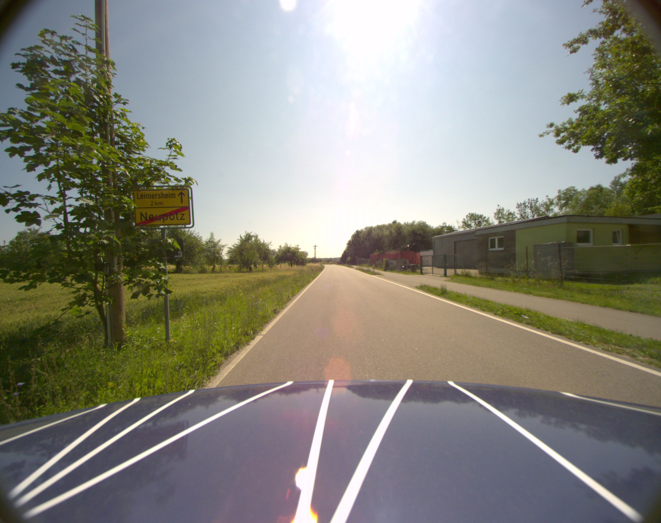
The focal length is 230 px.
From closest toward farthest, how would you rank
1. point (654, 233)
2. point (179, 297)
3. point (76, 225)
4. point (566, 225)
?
point (76, 225)
point (179, 297)
point (566, 225)
point (654, 233)

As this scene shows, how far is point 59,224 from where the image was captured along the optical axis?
3.17 meters

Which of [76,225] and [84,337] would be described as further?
[84,337]

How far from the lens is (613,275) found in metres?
13.5

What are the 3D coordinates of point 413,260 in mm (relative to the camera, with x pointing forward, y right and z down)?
(38955, 13699, -596)

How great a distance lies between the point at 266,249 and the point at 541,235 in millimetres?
39922

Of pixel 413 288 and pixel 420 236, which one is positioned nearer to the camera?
pixel 413 288

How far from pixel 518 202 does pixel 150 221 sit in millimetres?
75732

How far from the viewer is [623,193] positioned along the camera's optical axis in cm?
921

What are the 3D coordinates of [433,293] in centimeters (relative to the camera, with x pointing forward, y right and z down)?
(1067, 467, 135)

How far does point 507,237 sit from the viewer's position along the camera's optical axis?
1799 cm

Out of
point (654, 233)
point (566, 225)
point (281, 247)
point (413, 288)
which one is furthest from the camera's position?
point (281, 247)

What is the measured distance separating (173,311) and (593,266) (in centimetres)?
2279

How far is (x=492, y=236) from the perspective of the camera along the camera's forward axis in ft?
63.4

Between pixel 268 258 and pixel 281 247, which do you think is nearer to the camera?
pixel 268 258

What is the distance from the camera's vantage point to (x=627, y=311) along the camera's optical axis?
6.59m

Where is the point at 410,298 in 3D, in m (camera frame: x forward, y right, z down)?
(9.77, 3.32, 1.46)

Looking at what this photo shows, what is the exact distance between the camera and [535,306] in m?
7.57

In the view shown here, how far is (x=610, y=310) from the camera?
260 inches

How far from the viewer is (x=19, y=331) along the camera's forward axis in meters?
4.31

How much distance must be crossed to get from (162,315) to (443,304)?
8906mm

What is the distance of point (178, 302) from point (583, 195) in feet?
185

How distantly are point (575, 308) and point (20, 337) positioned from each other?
43.0 feet
